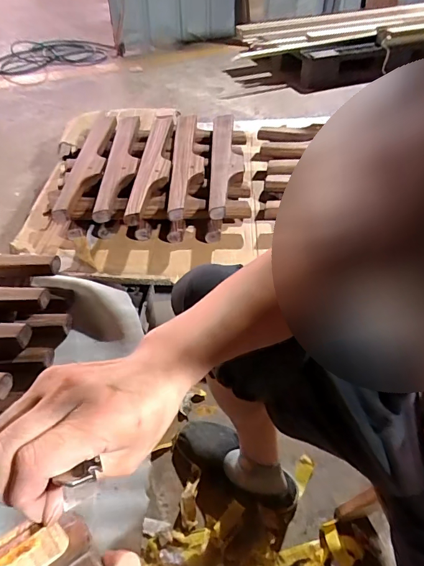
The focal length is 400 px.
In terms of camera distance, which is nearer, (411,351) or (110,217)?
(411,351)

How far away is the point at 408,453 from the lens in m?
0.44

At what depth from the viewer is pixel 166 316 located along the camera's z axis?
3.955 ft

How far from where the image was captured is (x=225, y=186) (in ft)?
3.64

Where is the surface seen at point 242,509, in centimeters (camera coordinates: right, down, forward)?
(5.8, 42.6, 75.3)

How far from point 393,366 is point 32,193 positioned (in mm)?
1605

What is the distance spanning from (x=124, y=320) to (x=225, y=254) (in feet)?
1.13

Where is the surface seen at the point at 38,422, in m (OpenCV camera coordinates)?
(-0.097, 0.077, 0.222)

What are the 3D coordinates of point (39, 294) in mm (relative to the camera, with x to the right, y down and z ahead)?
(-351, 23, 815)

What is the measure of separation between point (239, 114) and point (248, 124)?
65.7 cm

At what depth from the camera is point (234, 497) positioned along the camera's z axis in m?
0.76

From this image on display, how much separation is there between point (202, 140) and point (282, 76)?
4.890ft

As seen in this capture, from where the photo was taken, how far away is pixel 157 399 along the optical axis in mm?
258

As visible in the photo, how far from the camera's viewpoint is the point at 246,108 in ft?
7.61

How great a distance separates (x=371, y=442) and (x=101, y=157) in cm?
113.5

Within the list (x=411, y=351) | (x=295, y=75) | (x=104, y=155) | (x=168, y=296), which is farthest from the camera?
(x=295, y=75)

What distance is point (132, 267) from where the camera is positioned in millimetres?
1040

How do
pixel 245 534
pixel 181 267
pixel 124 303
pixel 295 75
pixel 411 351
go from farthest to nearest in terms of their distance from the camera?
1. pixel 295 75
2. pixel 181 267
3. pixel 124 303
4. pixel 245 534
5. pixel 411 351

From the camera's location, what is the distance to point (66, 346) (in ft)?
2.83

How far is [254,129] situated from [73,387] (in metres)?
1.62

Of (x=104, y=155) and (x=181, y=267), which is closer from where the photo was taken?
(x=181, y=267)

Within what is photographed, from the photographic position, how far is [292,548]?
2.372 feet
